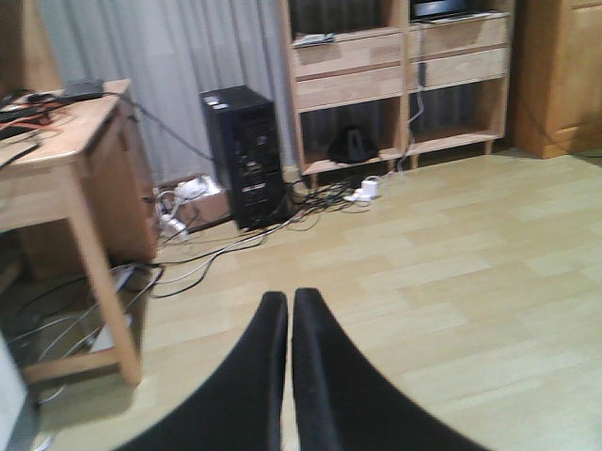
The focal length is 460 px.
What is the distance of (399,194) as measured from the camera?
2.38 metres

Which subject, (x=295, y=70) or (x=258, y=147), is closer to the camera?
(x=258, y=147)

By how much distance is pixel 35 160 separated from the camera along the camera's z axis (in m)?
1.10

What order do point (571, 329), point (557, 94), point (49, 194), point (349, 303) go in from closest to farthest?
point (49, 194) → point (571, 329) → point (349, 303) → point (557, 94)

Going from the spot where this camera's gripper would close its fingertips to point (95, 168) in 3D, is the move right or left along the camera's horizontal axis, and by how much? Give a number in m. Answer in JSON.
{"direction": "left", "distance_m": 0.549}

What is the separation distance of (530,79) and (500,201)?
79.9 cm

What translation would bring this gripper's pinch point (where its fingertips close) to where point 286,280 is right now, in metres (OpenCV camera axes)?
(-0.017, 0.257, 1.671)

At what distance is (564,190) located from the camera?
219.4 cm

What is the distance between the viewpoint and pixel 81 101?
169.6 centimetres

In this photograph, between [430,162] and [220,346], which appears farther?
[430,162]

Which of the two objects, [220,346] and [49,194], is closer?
[49,194]

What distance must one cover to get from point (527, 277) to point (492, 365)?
46.6 cm

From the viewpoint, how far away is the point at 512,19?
93.54 inches

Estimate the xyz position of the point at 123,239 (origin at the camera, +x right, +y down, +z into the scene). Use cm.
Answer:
(-71.9, 14.2, 201.0)

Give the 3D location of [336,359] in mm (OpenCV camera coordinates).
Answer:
(8, 27, 83)

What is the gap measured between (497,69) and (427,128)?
22.08 inches

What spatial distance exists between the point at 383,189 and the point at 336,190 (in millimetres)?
247

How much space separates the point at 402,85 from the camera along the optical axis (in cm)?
239.4

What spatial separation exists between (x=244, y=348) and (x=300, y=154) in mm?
2427

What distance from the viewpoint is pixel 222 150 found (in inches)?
81.11

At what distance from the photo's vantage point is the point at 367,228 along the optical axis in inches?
82.15

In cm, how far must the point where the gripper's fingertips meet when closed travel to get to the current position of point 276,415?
4.6

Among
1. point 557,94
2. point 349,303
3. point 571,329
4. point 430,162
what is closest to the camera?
point 571,329

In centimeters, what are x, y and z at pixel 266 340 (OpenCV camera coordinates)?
(-0.5, 2.6, 9.0)

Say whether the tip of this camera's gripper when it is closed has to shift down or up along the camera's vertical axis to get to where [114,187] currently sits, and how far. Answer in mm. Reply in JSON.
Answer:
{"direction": "up", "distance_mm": 108}

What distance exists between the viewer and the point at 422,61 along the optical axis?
2.37 m

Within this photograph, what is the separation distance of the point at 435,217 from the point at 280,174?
72.6 cm
